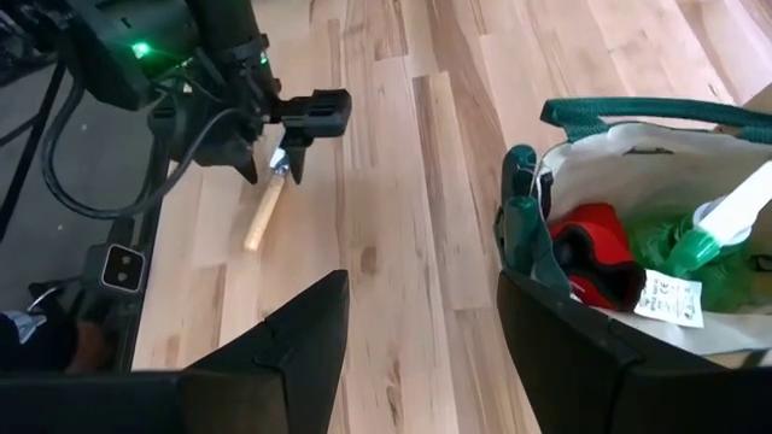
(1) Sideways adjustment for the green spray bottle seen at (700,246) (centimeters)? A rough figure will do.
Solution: Right: 13 centimeters.
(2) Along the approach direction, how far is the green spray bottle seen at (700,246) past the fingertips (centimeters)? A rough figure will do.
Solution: 7 centimeters.
